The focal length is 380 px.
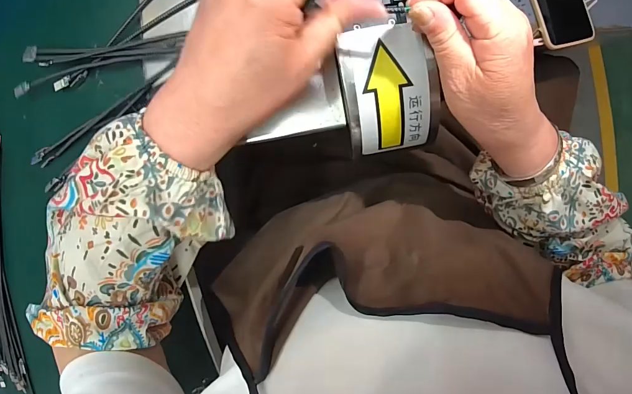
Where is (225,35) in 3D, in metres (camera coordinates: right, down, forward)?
(-0.040, -0.068, 0.152)

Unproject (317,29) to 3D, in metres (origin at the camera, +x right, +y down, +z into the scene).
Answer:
(0.000, -0.079, 0.168)

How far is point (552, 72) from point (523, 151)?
404 millimetres

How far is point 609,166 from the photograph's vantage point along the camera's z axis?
108.6 cm

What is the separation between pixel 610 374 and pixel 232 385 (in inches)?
7.90

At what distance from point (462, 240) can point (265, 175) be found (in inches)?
13.78

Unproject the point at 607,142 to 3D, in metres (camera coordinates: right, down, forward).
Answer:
(1.033, -0.151, 1.062)

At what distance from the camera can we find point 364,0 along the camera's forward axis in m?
0.168

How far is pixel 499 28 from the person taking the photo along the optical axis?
16.5 cm

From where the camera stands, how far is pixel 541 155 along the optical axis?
0.212 m

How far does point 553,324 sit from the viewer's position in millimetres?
174

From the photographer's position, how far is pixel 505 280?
0.684 feet

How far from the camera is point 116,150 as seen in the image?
0.583 ft

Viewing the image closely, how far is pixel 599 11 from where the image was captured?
350 millimetres

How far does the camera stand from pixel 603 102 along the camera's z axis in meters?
1.033
